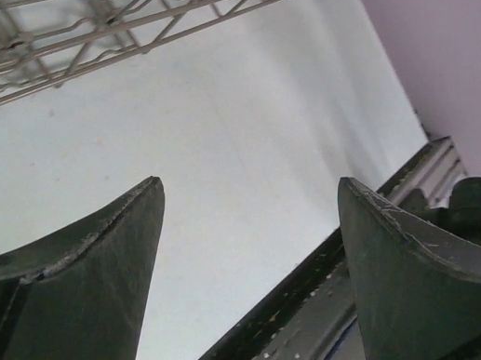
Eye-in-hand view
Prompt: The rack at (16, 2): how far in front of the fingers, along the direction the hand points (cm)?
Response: 18.9 centimetres forward.

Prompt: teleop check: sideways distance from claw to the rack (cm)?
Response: 17.8 centimetres left, more or less.

